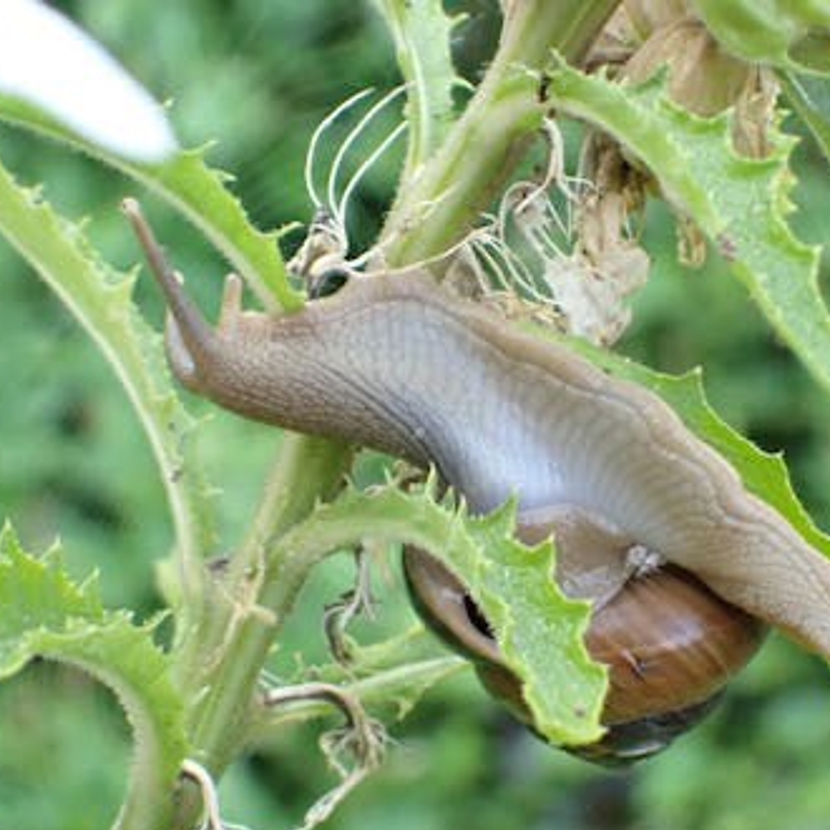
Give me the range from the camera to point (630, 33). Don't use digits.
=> twenty-three centimetres
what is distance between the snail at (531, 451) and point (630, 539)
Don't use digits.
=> one centimetre
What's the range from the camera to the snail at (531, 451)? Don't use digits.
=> twenty-four centimetres
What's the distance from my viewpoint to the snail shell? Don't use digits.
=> twenty-three centimetres
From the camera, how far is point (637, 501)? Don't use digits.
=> twenty-three centimetres
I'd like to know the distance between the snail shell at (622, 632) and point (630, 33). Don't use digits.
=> five centimetres
